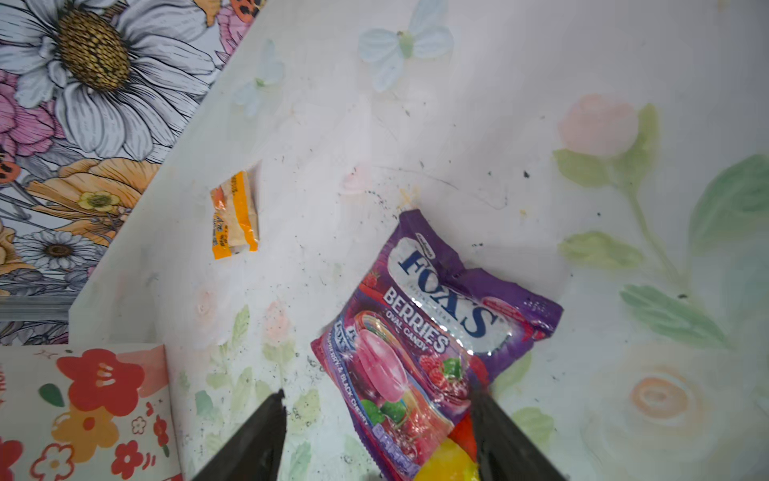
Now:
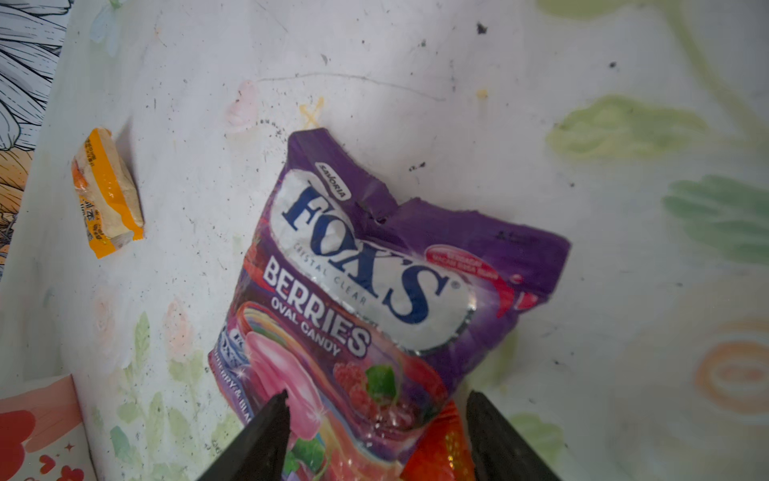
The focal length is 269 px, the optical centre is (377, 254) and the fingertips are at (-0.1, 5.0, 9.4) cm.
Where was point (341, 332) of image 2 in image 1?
[430, 337]
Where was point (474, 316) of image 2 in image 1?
[510, 338]
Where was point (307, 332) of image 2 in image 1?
[407, 334]
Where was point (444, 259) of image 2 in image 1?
[493, 305]
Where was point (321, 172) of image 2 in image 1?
[419, 240]
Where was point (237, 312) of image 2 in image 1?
[356, 315]
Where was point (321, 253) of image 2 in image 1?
[425, 291]
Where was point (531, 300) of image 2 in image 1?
[541, 335]
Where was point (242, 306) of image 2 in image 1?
[362, 313]
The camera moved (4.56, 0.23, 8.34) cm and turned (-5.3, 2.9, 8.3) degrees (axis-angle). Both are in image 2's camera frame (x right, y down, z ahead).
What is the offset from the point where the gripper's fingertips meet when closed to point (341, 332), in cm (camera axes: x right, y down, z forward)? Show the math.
In image 1: (430, 337)
Lens distortion: small
Without the rotation = (430, 337) rotated by (5.3, -2.9, -8.3) degrees = (424, 303)
Shift in x = 424 - 341 = 83 px
Pixels from centre = 424 - 377 = 47 px
Depth = (focal length · move right - pixels from centre · move ahead) / shift = (269 · 4.56 - 47 · 8.34) / 83 = (1226.64 - 391.98) / 83 = 834.66 / 83 = 10.1 cm
Right of the camera ≈ -1.3 cm
Down from the camera ≈ 2.7 cm
From the fingertips = (right, down, depth) - fingertips = (-1.3, 2.7, 10.1) - (-0.1, 5.0, 9.4) = (-1.2, -2.3, 0.7) cm
Between the fingers? no
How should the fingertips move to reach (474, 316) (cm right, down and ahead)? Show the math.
In image 1: (510, 338)
Lens distortion: small
Without the rotation = (510, 338) rotated by (5.3, -2.9, -8.3) degrees = (499, 292)
Shift in x = 499 - 474 = 25 px
Pixels from centre = 499 - 377 = 122 px
Depth = (focal length · move right - pixels from centre · move ahead) / shift = (269 · 4.56 - 122 · 8.34) / 25 = (1226.64 - 1017.48) / 25 = 209.16 / 25 = 8.4 cm
Right of the camera ≈ 3.1 cm
Down from the camera ≈ 1.8 cm
From the fingertips = (right, down, depth) - fingertips = (3.1, 1.8, 8.4) - (-0.1, 5.0, 9.4) = (3.2, -3.2, -1.0) cm
Between the fingers? no
